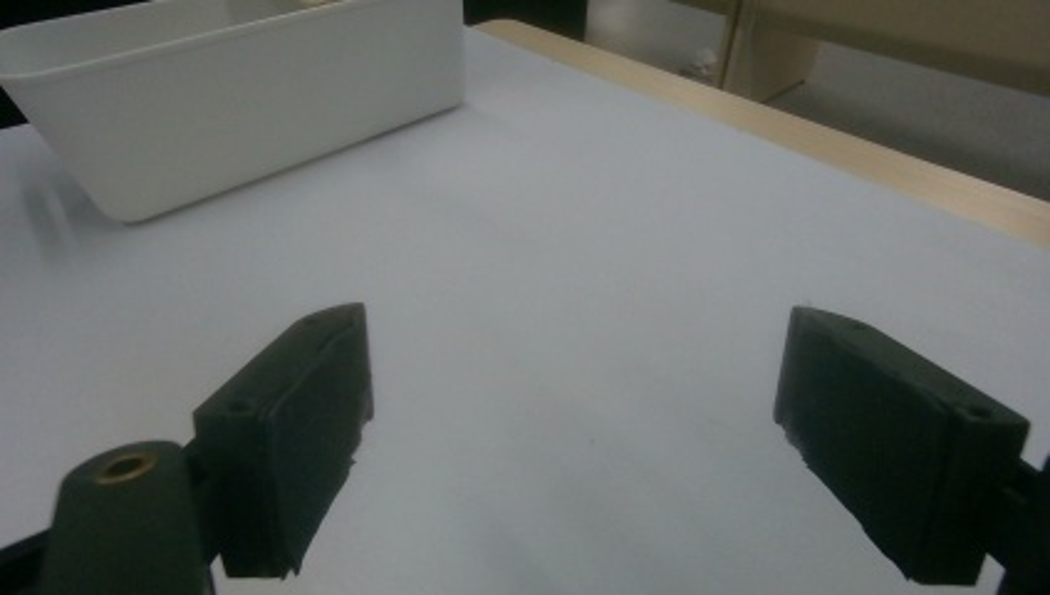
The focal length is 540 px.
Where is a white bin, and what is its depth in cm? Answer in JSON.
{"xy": [184, 95], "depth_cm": 30.0}
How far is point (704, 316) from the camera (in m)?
0.259
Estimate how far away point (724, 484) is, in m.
0.196
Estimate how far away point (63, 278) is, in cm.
29.0
